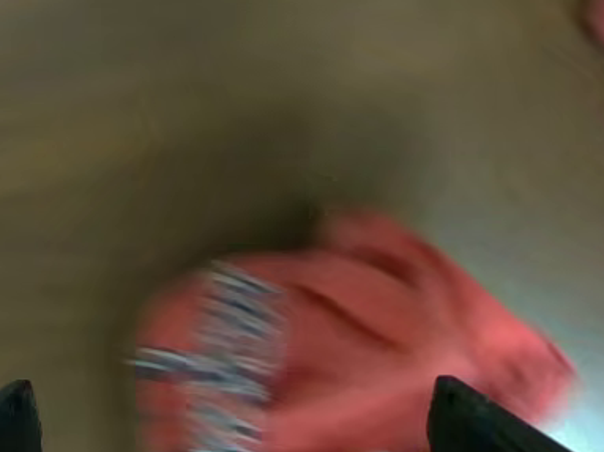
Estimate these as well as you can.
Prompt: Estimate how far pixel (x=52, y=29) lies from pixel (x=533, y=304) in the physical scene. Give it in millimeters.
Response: Just about 391 millimeters.

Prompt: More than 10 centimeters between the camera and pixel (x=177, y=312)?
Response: Yes

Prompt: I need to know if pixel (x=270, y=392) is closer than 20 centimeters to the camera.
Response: No

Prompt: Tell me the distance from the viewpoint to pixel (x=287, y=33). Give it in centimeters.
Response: Maybe 37.1 centimeters.

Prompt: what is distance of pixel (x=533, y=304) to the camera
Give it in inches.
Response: Depth: 15.7 inches.

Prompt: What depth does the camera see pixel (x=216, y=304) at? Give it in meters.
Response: That's 0.269 meters.

